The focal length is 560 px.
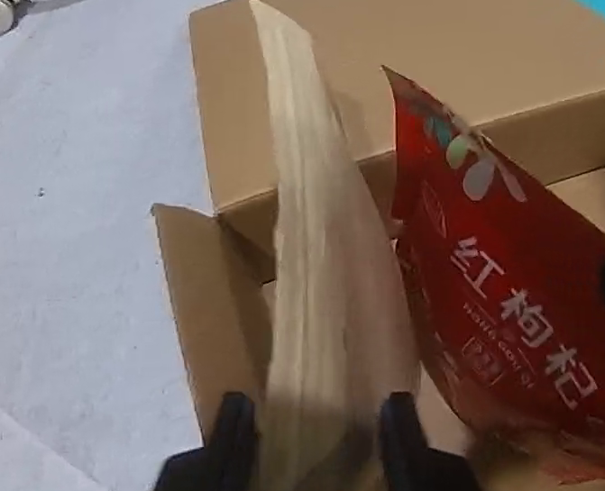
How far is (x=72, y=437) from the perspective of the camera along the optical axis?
0.267 metres

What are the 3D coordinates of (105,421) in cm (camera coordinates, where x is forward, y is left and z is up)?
(26.8, 10.3, -9.1)

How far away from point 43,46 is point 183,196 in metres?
0.194

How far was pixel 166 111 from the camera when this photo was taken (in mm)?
329

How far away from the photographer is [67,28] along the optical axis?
14.82 inches

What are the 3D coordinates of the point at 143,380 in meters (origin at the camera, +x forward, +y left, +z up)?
(0.274, 0.082, -0.069)

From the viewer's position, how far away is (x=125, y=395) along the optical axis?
0.892ft

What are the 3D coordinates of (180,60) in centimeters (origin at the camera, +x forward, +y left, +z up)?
(34.2, 7.9, 11.9)

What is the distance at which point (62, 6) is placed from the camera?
1.271 feet

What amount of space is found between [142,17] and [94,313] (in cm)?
21.4

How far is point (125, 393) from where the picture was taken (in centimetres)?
27.3

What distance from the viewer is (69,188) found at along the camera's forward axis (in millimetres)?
321

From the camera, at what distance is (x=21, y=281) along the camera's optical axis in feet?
0.994

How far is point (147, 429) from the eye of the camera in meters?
0.265

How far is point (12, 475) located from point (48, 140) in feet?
0.692
